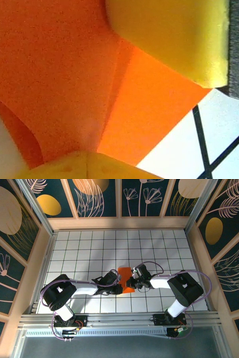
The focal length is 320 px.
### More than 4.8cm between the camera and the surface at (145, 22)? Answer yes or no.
Yes.

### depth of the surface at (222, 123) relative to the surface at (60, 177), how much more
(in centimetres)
7.3cm.

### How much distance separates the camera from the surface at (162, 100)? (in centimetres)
11.7cm.

